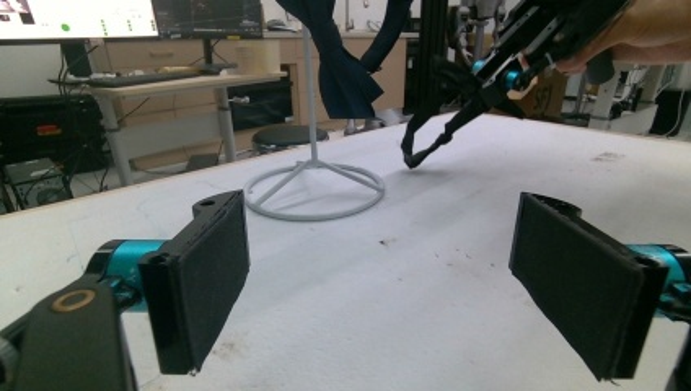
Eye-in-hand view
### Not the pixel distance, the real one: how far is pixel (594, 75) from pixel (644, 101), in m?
I'd say 2.597 m.

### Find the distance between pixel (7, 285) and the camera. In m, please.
I'd estimate 0.219 m.

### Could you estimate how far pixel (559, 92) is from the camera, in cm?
Around 220.5 cm.

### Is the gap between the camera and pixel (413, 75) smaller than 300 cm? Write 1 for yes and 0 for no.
0

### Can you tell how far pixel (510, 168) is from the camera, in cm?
It's 39.8 cm away.

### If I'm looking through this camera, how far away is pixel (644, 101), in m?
It's 2.241 m away.

